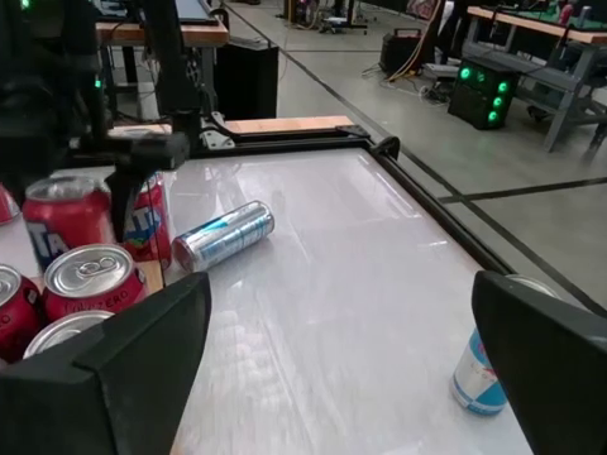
Trimming one side off the image so that the red can near [66, 209] is cut out, which side goes, the right or left?
(1) left (2) right
1

Put a dot at the midpoint of the silver-blue can near [214, 240] and the silver-topped can near [94, 277]: is the silver-topped can near [94, 277] to the dot's right or left?
(1) right (2) left
2

Would shifting the gripper slightly rightward, as seen by the camera, bring it nearer to the silver-blue can near [214, 240]?
(1) no (2) yes
1

In a vertically flipped version of this photo, is the slim blue-and-silver can near [478, 393] on the right or left?
(1) right (2) left
1

